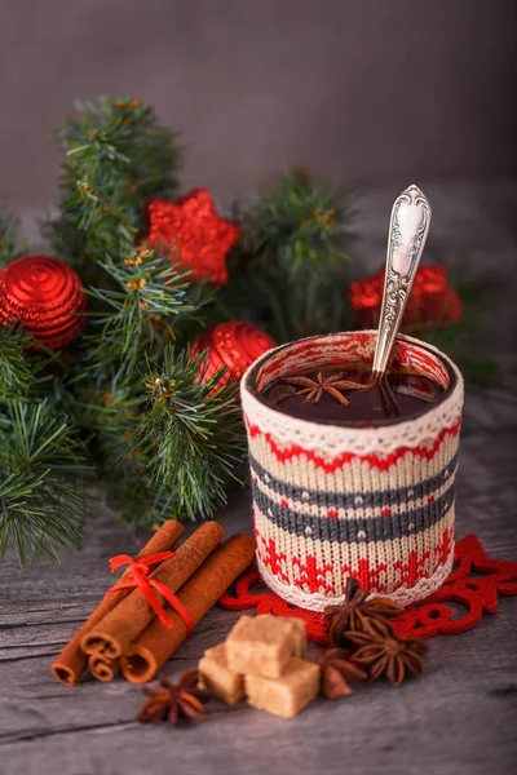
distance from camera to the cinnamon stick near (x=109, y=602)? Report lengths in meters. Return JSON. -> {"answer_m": 0.586}
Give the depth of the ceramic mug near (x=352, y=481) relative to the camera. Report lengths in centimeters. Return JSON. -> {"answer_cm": 56.2}
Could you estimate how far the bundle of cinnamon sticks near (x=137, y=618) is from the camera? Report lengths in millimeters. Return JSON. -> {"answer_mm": 568}
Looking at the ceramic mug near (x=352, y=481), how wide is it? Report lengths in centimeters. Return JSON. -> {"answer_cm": 9.6}
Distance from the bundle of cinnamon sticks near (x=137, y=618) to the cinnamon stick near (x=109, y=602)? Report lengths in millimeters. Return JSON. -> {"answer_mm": 21}
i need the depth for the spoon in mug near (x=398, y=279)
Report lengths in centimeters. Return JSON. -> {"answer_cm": 60.3}
